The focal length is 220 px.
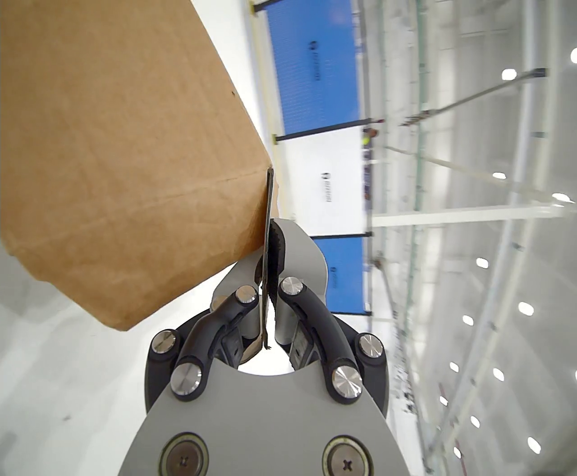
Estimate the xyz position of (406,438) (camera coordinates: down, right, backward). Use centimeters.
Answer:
(505.8, 335.2, -495.9)

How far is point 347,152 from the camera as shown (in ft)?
8.758

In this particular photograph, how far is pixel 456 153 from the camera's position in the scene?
4.460 metres

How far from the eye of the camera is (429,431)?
4943mm

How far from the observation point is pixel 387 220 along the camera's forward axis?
329.7 cm

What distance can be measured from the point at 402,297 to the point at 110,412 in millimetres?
7402

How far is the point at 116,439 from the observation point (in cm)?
15.4

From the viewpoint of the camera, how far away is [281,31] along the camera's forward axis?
232.3 cm

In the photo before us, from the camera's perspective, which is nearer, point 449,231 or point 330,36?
point 330,36

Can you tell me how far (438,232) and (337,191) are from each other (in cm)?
389.3

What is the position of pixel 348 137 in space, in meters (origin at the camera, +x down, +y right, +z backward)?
(-1.192, 0.920, -2.594)

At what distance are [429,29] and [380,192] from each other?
3.540 m

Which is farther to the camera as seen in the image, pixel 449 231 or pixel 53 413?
pixel 449 231

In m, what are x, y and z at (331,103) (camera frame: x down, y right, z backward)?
(-1.561, 0.691, -2.499)

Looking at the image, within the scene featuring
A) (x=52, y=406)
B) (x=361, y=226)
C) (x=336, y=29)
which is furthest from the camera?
(x=361, y=226)

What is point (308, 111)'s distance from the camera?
261.2 centimetres

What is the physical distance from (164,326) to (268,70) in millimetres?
3132

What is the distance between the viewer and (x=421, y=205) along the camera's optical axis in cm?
506.6

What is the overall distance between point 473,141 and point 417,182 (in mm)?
1312

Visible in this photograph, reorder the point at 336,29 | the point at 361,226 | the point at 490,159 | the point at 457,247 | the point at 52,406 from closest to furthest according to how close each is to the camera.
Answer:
the point at 52,406 → the point at 336,29 → the point at 361,226 → the point at 490,159 → the point at 457,247

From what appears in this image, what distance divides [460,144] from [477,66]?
1.503 metres

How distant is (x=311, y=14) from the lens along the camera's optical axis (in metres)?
2.160

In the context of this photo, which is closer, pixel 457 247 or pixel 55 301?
pixel 55 301
